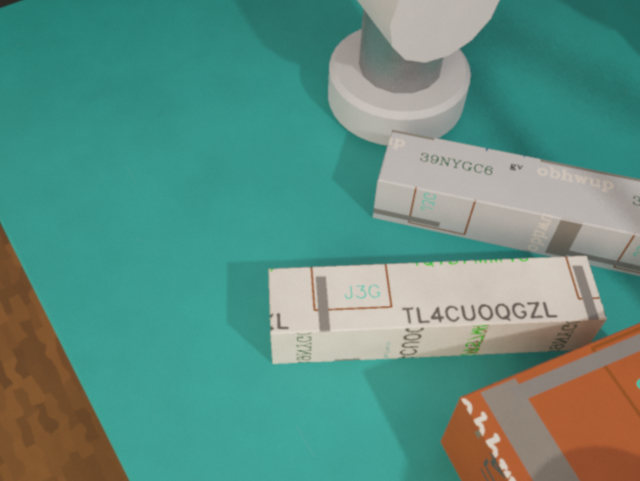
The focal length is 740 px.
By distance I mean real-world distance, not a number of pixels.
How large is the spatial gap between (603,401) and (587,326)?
0.070 meters

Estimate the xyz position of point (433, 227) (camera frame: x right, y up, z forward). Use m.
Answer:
(0.076, 0.009, 0.498)

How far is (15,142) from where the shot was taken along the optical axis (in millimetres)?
540

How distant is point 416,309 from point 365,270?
38 millimetres

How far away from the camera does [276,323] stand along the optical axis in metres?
0.415

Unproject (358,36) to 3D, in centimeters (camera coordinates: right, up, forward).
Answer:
(2.9, 15.3, 56.2)

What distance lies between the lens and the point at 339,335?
0.418 metres

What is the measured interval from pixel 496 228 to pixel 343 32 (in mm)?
232

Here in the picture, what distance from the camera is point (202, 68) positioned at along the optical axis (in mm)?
589

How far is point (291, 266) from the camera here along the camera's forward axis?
48.3 cm

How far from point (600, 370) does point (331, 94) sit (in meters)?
0.278

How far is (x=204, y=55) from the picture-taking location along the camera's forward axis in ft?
1.963

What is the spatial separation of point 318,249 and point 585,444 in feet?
0.683

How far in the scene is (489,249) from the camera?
1.623 ft

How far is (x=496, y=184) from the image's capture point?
1.557 feet

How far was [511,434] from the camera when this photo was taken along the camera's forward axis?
0.355m

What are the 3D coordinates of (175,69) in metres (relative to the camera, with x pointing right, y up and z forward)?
(-0.115, 0.135, 0.588)
